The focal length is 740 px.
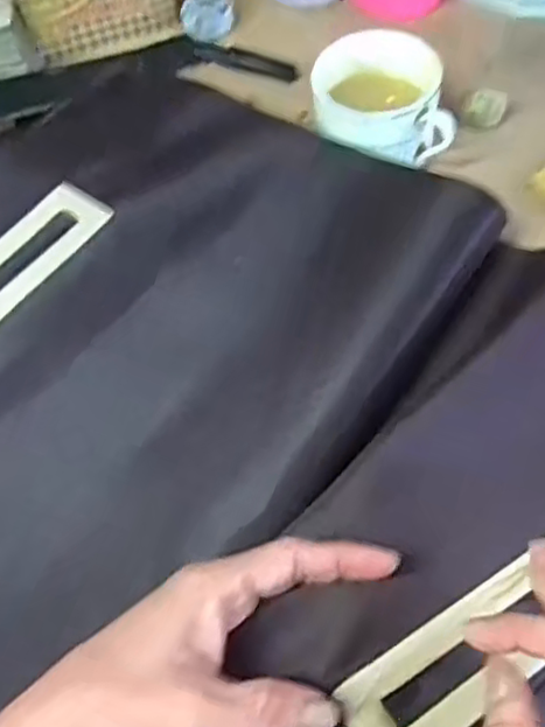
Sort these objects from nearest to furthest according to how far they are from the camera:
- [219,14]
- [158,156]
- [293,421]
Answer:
[293,421] → [158,156] → [219,14]

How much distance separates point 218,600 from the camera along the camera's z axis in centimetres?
30.3

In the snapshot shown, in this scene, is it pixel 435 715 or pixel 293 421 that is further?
pixel 293 421

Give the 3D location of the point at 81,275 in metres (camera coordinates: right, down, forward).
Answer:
(-0.109, -0.050, 0.435)

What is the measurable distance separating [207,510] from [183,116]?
29.8cm

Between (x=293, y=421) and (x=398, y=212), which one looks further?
(x=398, y=212)

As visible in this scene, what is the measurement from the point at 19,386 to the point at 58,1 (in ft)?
1.15

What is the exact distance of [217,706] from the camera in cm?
27.9

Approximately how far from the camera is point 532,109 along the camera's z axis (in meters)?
0.55

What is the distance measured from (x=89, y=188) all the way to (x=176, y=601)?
10.98 inches

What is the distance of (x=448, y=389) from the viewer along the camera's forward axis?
38.1 cm

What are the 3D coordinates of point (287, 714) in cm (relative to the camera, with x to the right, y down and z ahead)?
(0.6, 13.3, 28.6)

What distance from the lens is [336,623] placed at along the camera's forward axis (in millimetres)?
322

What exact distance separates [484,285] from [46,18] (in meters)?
0.41

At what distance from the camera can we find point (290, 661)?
31.6cm

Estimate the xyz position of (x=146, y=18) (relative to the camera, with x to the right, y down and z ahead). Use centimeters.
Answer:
(-10.6, -29.1, 63.2)

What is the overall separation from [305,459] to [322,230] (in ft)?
0.49

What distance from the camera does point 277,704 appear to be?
0.29 metres

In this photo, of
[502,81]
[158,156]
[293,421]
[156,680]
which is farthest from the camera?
[502,81]

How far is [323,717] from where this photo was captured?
0.29 metres

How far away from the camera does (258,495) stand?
0.38 m

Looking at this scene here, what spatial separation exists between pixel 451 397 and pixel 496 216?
13.7cm

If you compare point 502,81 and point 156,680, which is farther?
point 502,81
